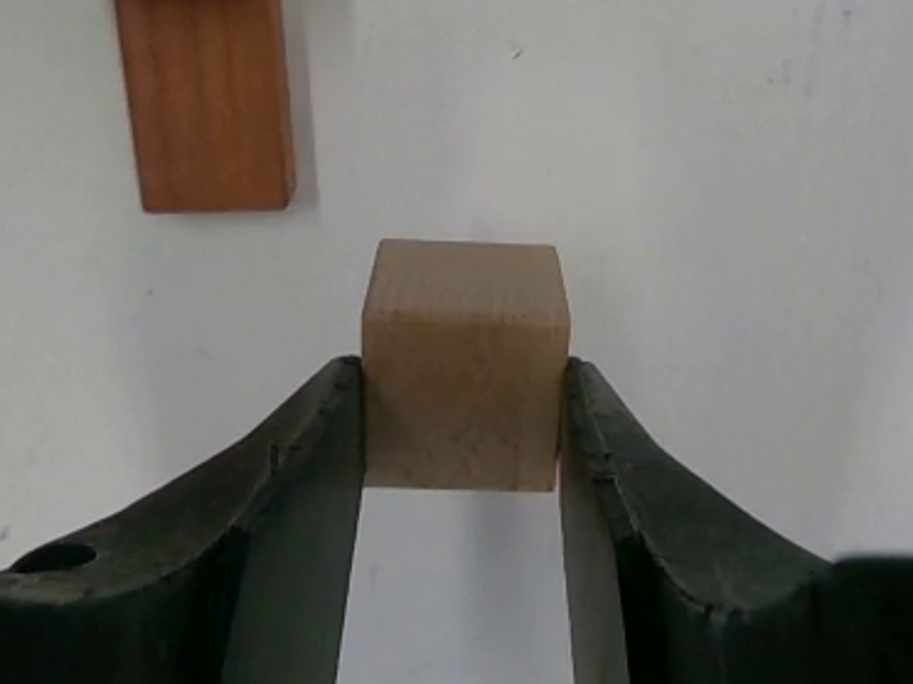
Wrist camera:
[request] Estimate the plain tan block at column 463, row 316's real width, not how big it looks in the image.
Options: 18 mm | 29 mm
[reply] 29 mm
